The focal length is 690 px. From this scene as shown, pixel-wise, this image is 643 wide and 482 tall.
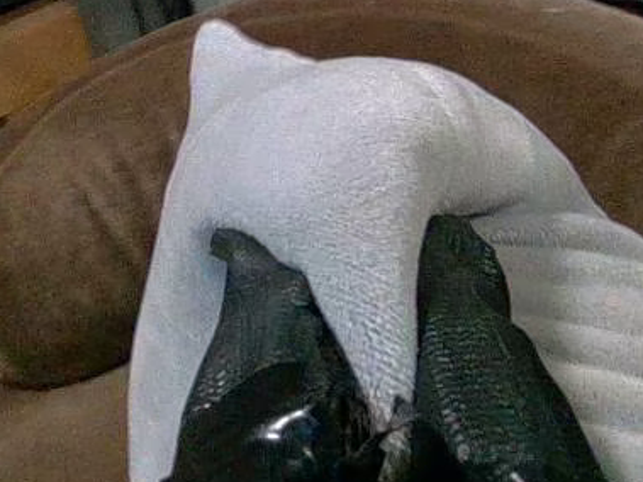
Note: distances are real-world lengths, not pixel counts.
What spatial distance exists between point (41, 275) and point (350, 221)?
72.9 centimetres

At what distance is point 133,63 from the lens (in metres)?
0.748

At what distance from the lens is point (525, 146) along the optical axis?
4.99 inches

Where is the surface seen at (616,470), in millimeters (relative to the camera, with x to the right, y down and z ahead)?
(32, 24, 78)

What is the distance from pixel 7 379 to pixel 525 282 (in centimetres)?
79.6

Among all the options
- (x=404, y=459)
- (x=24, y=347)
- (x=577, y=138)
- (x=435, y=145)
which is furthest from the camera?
(x=24, y=347)

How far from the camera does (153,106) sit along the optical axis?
73.5cm

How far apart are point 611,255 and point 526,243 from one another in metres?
0.017

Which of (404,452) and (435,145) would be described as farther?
(435,145)

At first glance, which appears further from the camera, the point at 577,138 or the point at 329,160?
the point at 577,138

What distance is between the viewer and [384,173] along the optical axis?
7.3 cm

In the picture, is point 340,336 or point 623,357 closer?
point 340,336

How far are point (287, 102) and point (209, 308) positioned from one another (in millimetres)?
32

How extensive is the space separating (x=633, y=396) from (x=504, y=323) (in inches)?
1.29

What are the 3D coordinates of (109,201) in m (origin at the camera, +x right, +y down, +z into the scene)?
(-0.229, -0.043, 0.739)

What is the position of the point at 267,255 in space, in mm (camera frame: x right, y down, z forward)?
(-6, 2, 77)

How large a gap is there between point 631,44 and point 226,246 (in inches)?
20.56

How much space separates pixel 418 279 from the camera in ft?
0.235

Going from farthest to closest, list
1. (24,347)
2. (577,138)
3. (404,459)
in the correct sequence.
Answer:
1. (24,347)
2. (577,138)
3. (404,459)

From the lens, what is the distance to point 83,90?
74.2 cm

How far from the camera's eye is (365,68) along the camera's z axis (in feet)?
0.303

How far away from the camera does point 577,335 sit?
101 mm

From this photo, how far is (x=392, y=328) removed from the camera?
65mm
